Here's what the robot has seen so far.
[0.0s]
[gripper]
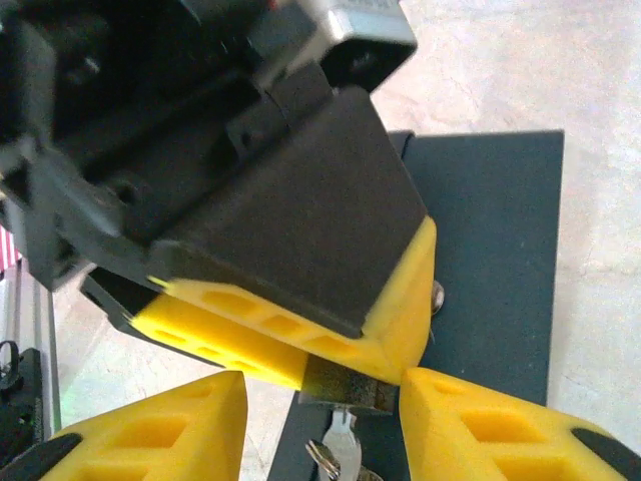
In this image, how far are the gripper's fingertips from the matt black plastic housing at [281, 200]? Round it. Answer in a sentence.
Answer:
From the end effector fingertips to the matt black plastic housing at [281, 200] it is 5 centimeters.
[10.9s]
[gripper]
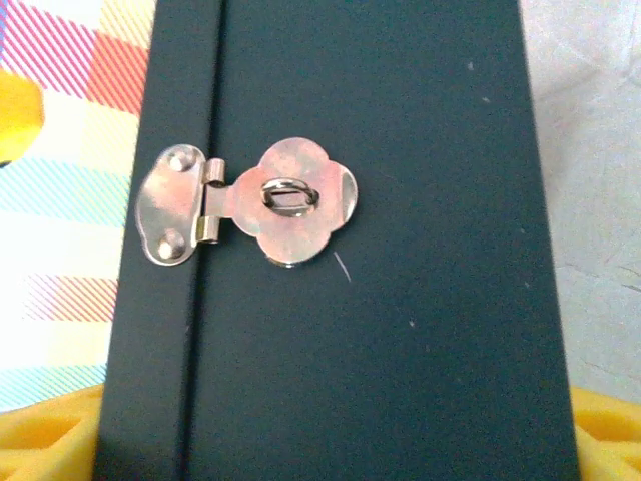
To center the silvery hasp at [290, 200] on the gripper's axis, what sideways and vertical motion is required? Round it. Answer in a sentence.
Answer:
The alignment correction needed for the silvery hasp at [290, 200] in the tool frame is 1 centimeter left and 5 centimeters up.
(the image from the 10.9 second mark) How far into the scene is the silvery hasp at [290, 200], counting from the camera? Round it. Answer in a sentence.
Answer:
The camera is separated from the silvery hasp at [290, 200] by 7 centimeters.
